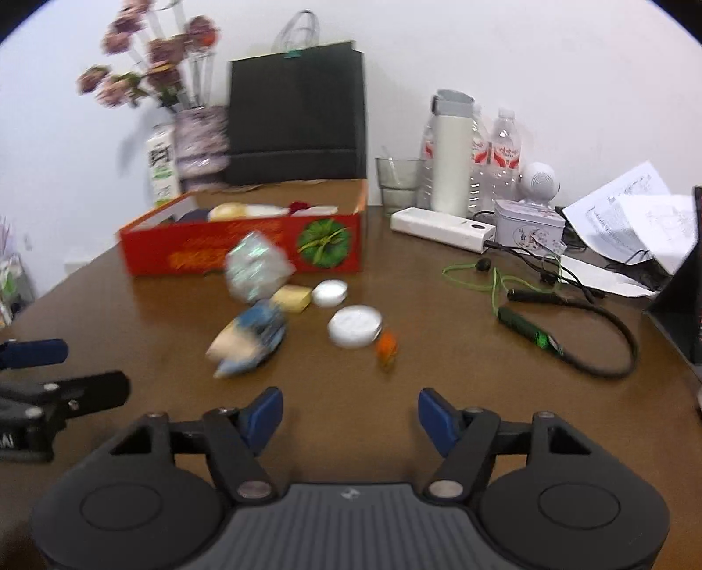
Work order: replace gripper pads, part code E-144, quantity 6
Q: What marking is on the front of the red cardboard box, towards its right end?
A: A round green design
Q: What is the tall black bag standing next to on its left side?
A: The black bag is standing next to a vase of dried-looking flowers.
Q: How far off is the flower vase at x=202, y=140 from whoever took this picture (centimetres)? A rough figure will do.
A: Its depth is about 52 centimetres.
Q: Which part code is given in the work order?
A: The part code given is E-144.
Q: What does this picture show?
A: A robot gripper faces a brown table holding small objects, a red box, a black bag, a vase of flowers, bottles, cables and papers.
